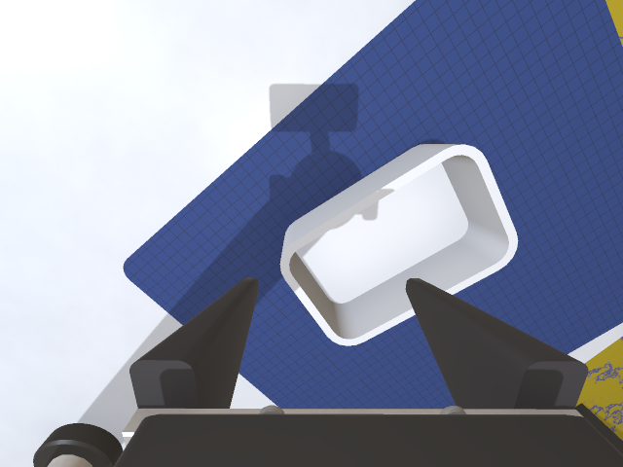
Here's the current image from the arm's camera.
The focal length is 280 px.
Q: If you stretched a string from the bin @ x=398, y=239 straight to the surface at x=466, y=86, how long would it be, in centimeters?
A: ~14.3 cm
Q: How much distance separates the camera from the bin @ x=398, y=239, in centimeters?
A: Its depth is about 27.3 cm.
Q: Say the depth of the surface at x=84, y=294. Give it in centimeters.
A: About 28.5 cm from the camera.
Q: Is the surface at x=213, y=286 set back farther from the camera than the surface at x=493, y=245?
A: yes
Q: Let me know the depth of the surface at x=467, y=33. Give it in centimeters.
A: 22.3 cm.
